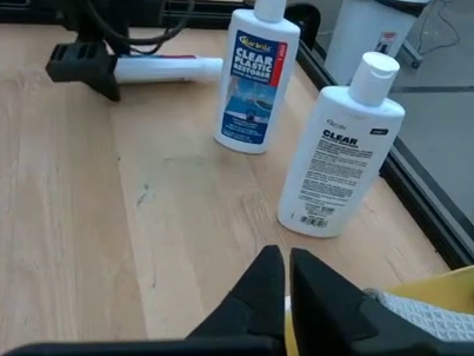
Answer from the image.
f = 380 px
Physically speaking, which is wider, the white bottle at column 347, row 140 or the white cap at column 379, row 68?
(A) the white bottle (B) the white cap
A
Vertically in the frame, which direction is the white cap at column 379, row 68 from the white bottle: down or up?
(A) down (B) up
B
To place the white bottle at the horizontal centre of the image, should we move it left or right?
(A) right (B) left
B
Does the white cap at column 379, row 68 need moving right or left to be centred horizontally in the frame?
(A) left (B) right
A
